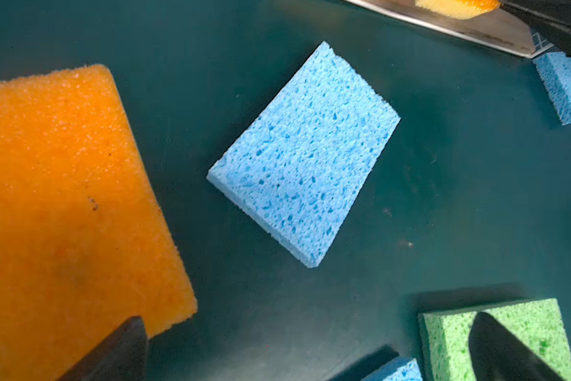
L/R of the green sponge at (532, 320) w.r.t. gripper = right
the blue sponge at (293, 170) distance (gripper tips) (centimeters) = 9.7
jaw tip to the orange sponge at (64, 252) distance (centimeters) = 10.2
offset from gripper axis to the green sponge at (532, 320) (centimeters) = right 15.6 / down 10.9
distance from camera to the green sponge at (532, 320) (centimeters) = 22.0
